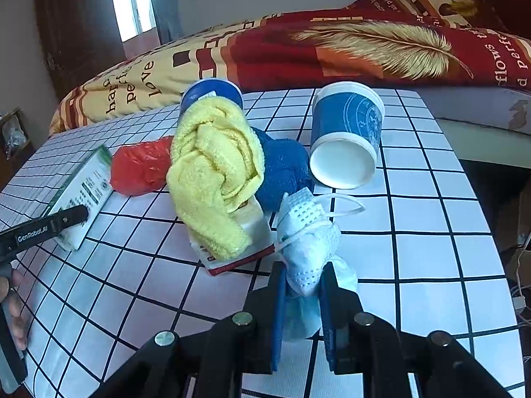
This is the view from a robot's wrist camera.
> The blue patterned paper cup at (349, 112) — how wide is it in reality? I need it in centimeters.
5.6 centimeters, roughly.
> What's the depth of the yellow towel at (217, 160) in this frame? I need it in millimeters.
About 145 millimeters.
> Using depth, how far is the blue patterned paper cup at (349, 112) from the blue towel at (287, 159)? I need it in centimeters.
Around 6.6 centimeters, point to point.
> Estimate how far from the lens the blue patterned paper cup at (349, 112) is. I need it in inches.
I'd estimate 7.7 inches.
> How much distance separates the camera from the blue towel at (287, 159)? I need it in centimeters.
18.1 centimeters from the camera.
